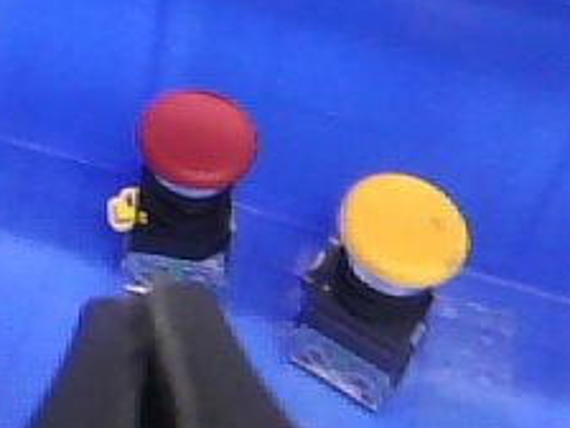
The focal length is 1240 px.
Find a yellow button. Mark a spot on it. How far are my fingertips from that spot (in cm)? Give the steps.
Where the fingertips would meet: pixel (151, 383), depth ≈ 11.7 cm
Yellow button: pixel (403, 230), depth ≈ 36.1 cm
Ahead = object depth - fingertip depth = 36.1 - 11.7 = 24.4 cm
Right of the fingertips ≈ 7.4 cm
Down from the fingertips ≈ 2.2 cm
Straight-line distance = sqrt(ahead^2 + right^2 + down^2) = sqrt(24.4^2 + 7.4^2 + 2.2^2) = 25.6 cm
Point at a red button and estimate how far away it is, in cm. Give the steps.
Location: (199, 141)
Opposite edges: (140, 124), (256, 153)
Apparent size = sqrt((256 - 140)^2 + (153 - 124)^2) = 120 px
Real size ≈ 3.7 cm
Depth = focal length * real size / apparent size = 1240 * 3.7 / 120 = 38.2 cm
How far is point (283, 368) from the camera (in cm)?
41.2
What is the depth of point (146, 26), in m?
0.412
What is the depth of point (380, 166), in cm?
42.3
